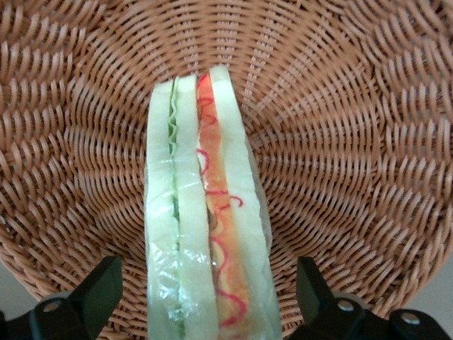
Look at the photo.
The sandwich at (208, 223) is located 5 cm from the end effector's fingertips.
